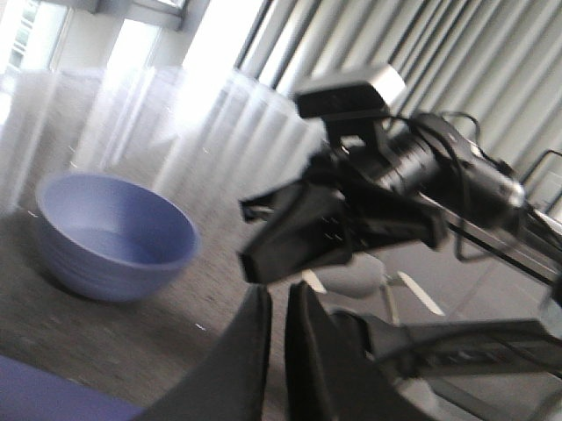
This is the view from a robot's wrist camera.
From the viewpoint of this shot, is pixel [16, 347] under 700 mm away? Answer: yes
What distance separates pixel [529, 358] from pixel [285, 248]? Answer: 334 mm
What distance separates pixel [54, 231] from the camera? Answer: 341 mm
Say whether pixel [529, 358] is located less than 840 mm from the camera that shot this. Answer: yes
